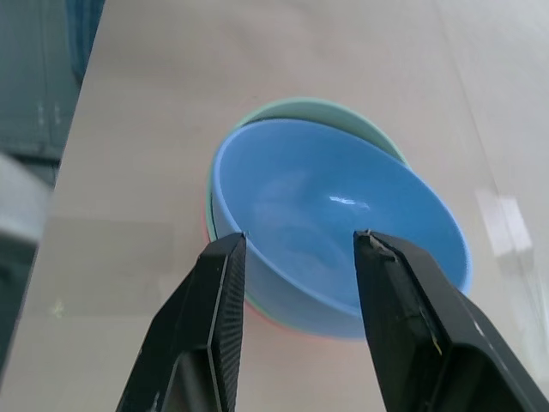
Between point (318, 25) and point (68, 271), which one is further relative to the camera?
point (318, 25)

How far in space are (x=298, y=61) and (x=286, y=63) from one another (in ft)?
0.047

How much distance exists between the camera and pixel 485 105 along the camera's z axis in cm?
40.0

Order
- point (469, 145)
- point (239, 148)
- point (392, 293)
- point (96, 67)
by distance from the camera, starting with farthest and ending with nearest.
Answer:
point (469, 145)
point (96, 67)
point (239, 148)
point (392, 293)

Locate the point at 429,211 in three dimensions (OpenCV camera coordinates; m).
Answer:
(0.093, 0.003, 0.196)

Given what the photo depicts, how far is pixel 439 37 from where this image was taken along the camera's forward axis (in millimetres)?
437

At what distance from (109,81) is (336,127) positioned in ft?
0.549

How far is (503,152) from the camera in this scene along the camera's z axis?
1.209 ft

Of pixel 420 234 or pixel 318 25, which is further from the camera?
pixel 318 25

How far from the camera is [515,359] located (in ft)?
0.187

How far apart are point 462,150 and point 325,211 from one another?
21.9 cm

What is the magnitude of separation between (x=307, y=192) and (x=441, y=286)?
150 millimetres

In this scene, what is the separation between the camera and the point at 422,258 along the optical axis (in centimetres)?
7.3

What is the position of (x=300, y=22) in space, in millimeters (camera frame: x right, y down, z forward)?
(32, -189, 347)

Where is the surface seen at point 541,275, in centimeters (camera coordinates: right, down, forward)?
(24.6, 6.4, 30.3)

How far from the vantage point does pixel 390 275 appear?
0.070 meters

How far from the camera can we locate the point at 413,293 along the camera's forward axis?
0.214 ft

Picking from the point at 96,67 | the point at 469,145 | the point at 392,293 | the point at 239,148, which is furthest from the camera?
the point at 469,145

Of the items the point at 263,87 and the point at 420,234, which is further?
the point at 263,87

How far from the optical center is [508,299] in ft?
0.913

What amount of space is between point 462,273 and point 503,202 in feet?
0.740

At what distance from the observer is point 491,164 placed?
35.2 cm

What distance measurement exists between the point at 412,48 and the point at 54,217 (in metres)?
0.411
